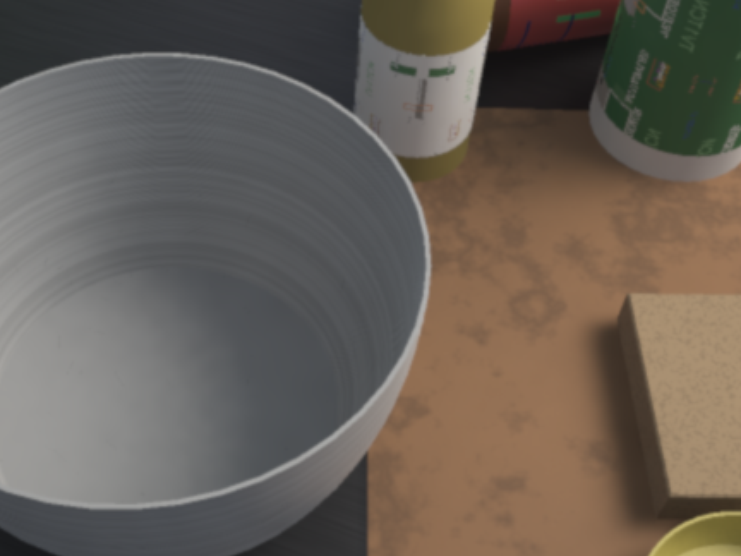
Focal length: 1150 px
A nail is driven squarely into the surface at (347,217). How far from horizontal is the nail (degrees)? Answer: 13°.
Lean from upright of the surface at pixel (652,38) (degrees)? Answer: 0°.
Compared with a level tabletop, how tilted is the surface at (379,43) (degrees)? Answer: 89°.
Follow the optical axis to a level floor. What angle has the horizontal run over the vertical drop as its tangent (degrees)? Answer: 38°.
